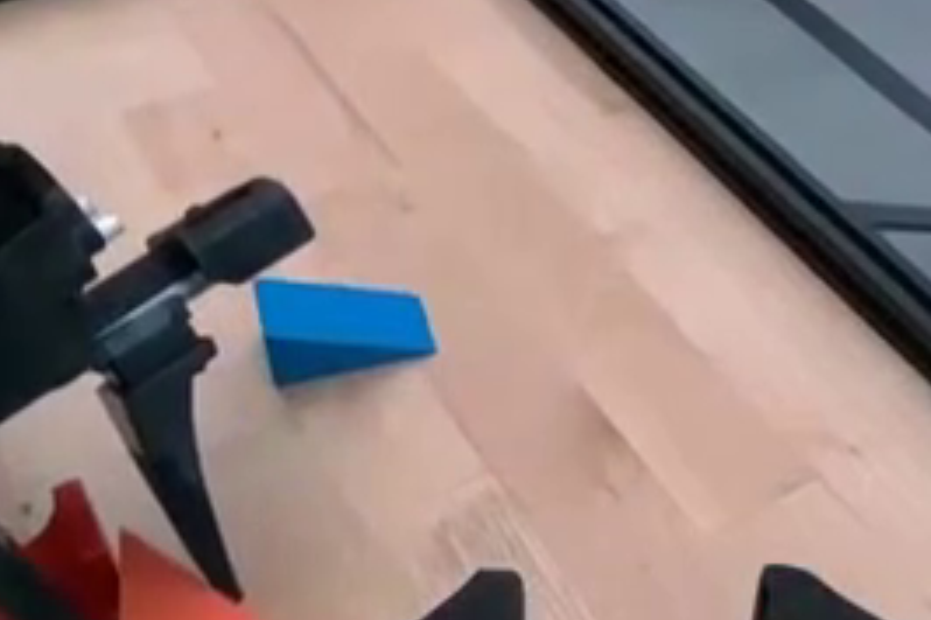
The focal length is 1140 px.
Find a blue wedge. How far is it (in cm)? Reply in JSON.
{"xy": [351, 327], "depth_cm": 40.4}
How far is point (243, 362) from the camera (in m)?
0.412
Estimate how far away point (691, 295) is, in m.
0.440
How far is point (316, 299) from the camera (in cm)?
40.7
